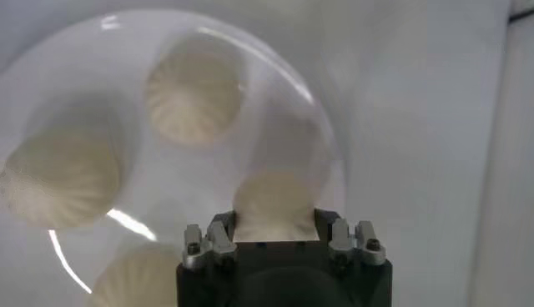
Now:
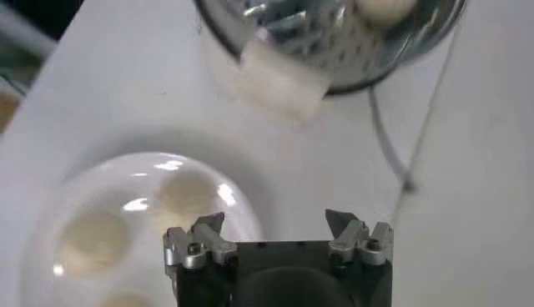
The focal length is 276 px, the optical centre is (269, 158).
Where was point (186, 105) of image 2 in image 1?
out of view
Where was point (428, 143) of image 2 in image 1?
out of view
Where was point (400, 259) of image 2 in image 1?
[522, 121]
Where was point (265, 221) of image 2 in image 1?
[323, 100]
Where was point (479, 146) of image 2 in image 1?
out of view
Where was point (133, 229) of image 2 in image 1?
[128, 147]
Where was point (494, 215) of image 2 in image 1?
out of view
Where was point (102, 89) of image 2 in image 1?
out of view
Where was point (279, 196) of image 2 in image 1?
[333, 60]
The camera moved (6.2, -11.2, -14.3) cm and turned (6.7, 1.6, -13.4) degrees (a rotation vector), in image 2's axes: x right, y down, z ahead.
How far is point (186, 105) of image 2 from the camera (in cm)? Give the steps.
Same point in image 1: out of view, so can't triangulate
Estimated depth ≈ 42.3 cm
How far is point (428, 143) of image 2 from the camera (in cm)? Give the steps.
Same point in image 1: out of view, so can't triangulate
Estimated depth ≈ 51.0 cm
